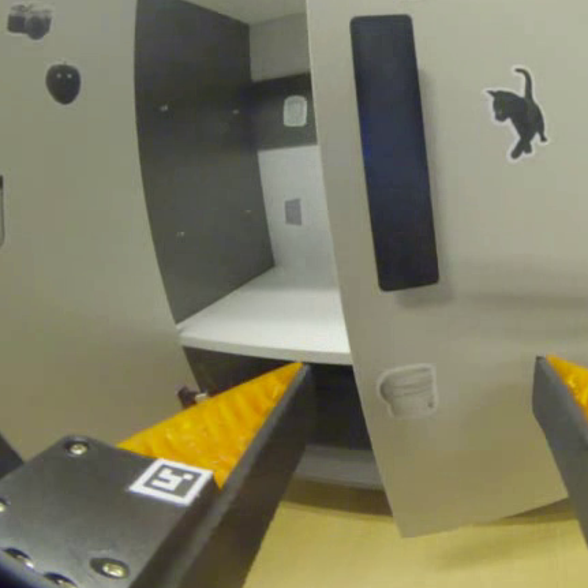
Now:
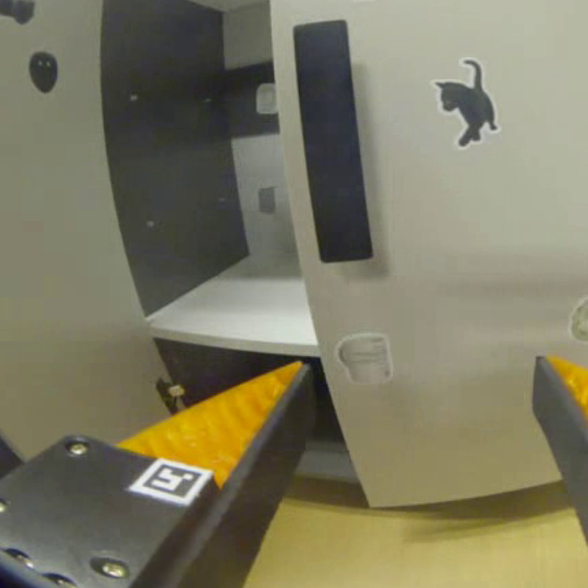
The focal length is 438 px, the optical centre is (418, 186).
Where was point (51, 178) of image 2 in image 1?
[83, 185]
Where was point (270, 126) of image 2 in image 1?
[301, 137]
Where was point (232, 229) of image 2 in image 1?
[258, 240]
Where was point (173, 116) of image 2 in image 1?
[204, 126]
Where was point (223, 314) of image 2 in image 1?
[250, 323]
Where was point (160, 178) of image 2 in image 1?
[190, 187]
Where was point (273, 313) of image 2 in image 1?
[302, 322]
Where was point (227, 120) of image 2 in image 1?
[253, 132]
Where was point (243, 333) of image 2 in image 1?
[271, 342]
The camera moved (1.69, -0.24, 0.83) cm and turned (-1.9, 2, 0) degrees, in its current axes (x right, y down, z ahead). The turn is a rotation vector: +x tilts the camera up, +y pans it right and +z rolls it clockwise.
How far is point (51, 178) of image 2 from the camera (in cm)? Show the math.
Match in image 1: (83, 185)
Lens distortion: too large to triangulate
Depth by eye: about 28.7 cm
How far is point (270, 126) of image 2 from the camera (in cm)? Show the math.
Match in image 1: (301, 137)
Lens distortion: too large to triangulate
Depth by eye: about 60.3 cm
